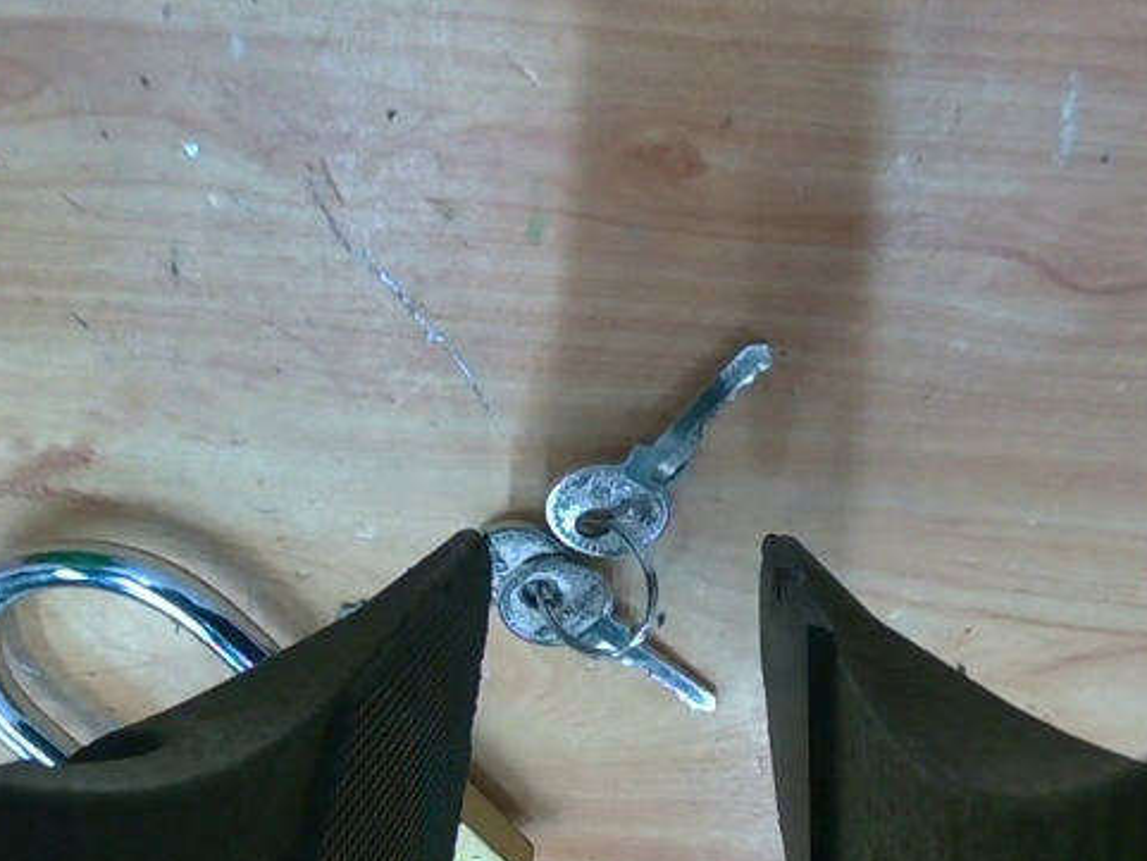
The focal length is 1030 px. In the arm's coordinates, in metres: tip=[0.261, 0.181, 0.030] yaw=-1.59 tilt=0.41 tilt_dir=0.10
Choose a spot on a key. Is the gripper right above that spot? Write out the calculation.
Key: pixel (623, 492)
Where the gripper would land: (633, 524)
Offset right in the picture ≈ -0.001 m
Offset up in the picture ≈ 0.005 m
Picture right, in the arm's axes = (cos(yaw), sin(yaw)) = (cos(-1.59), sin(-1.59)) = (-0.019, -1.000)
Picture up, in the arm's axes = (-sin(yaw), cos(yaw)) = (1.000, -0.019)
Move = offset right × picture right + offset up × picture up = -0.001 × (-0.019, -1.000) + 0.005 × (1.000, -0.019) = (0.005, 0.001) m
Goal = tip + move = (0.261, 0.181) + (0.005, 0.001) = (0.266, 0.182) m
Length of the move = √(0.005² + 0.001²) = 0.005 m
Lined up (within 0.02 m)? 0.005 < 0.02, so yes
